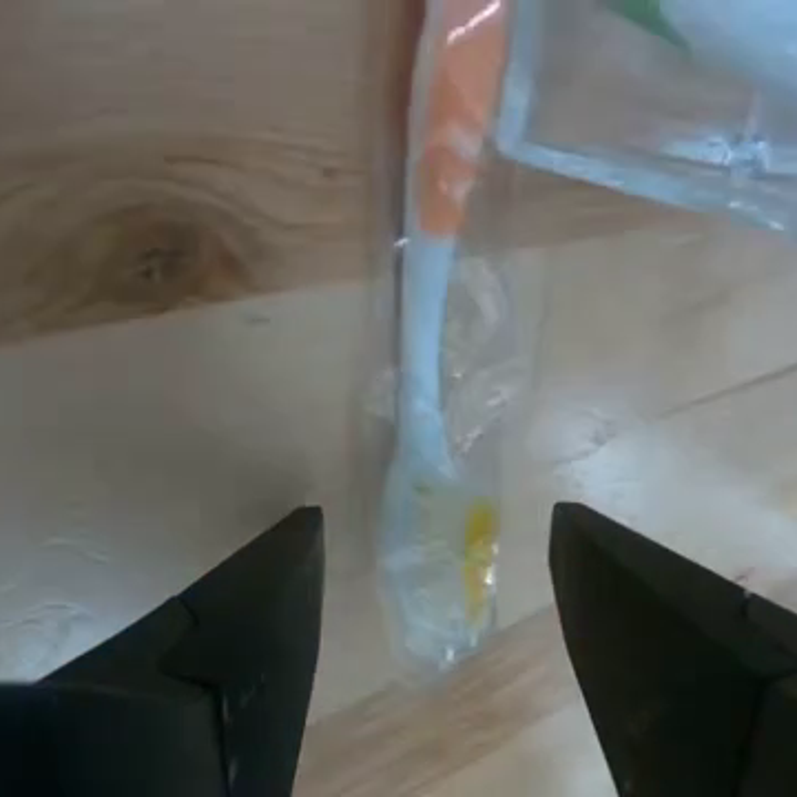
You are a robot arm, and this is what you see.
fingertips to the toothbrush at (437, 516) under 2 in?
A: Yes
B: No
A: Yes

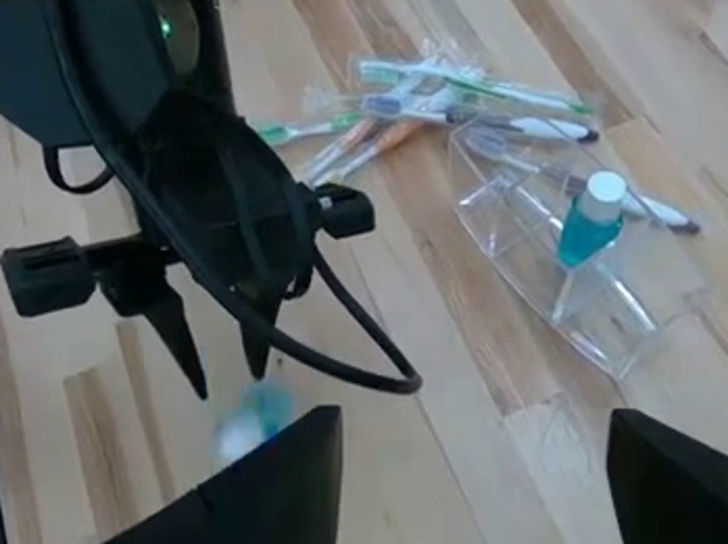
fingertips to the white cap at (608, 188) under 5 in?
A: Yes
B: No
B: No

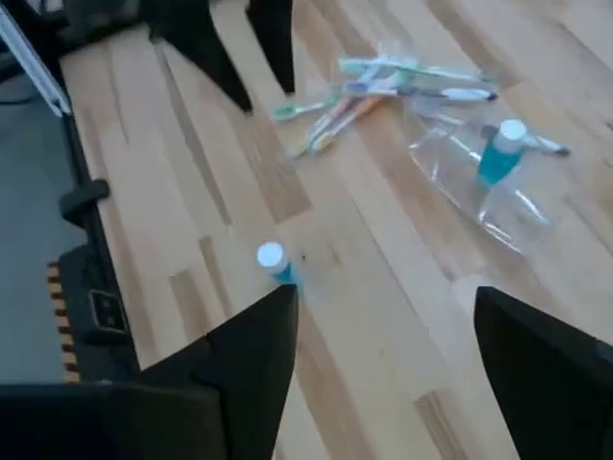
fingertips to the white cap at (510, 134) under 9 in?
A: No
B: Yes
A: No

